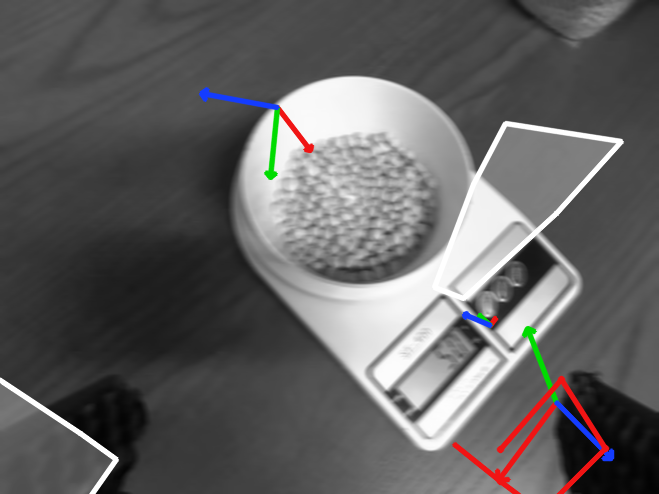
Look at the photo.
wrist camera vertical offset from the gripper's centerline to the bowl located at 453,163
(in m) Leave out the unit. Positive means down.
-0.004
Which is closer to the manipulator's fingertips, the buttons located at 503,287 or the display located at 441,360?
display
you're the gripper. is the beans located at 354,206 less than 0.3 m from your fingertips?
Yes
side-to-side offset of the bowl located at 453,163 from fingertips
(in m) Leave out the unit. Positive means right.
0.056
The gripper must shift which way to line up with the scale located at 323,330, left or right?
left
